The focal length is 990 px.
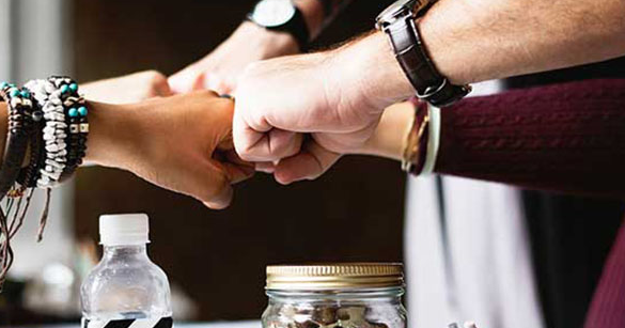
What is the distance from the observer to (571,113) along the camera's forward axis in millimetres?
1251

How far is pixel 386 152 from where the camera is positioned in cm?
124

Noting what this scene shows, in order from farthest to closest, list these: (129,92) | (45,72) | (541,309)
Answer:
(45,72) > (541,309) > (129,92)

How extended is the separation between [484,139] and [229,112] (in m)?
0.37

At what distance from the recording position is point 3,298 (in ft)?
7.78

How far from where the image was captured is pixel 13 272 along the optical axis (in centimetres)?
261

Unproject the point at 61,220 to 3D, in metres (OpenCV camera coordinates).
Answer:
(-0.69, 0.15, 2.70)

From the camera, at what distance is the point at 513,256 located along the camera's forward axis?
230cm

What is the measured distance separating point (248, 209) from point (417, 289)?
0.50 meters

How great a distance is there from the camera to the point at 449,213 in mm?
2406

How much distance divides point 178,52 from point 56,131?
1.88 m

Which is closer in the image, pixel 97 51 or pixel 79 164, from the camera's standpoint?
pixel 79 164

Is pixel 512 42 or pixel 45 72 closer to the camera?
pixel 512 42

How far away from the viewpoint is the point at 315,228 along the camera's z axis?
260cm

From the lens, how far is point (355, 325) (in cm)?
65

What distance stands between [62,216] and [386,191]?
2.92 feet

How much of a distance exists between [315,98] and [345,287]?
0.86 ft

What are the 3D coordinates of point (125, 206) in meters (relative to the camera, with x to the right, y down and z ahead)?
(-0.50, 0.12, 2.67)

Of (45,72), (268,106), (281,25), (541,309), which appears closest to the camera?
(268,106)

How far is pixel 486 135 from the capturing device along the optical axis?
1231mm

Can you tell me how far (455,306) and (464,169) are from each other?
1246 mm

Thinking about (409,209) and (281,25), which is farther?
(409,209)

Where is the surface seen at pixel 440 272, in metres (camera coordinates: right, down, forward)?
(0.31, 0.26, 2.42)
